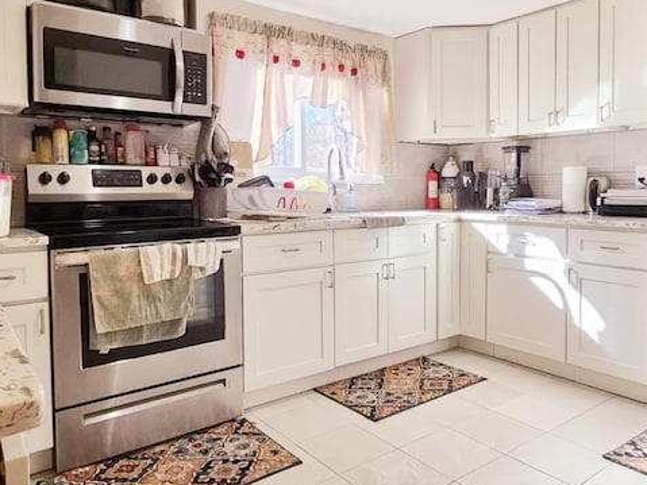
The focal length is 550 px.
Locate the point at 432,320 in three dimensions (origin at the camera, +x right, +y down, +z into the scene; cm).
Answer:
(68, 48, 338)

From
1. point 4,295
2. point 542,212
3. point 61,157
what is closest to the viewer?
point 4,295

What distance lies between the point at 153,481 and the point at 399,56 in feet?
10.1

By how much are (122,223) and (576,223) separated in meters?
2.28

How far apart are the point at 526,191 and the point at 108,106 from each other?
2.59m

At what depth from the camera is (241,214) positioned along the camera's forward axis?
310 cm

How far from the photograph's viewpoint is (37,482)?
2.14 meters

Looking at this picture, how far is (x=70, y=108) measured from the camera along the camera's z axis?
8.08ft

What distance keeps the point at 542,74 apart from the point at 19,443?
333 cm

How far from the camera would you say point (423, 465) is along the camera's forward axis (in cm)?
215

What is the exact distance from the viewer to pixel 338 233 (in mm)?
2901

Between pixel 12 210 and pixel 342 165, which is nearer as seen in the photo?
pixel 12 210

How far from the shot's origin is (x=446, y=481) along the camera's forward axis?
204cm

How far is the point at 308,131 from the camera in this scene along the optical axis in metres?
3.57

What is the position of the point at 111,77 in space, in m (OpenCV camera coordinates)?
(-0.93, -0.73, 2.44)

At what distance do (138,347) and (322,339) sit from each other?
3.08ft

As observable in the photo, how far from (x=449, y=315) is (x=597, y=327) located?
94 cm

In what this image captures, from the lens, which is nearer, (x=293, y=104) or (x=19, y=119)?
(x=19, y=119)

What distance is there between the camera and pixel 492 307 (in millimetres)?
3285

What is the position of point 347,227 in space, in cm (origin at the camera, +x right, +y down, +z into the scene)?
(13, -8, 293)

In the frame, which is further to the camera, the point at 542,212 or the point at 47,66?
the point at 542,212

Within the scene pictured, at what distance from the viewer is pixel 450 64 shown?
361 cm

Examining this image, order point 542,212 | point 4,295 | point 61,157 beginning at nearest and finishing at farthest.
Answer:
1. point 4,295
2. point 61,157
3. point 542,212
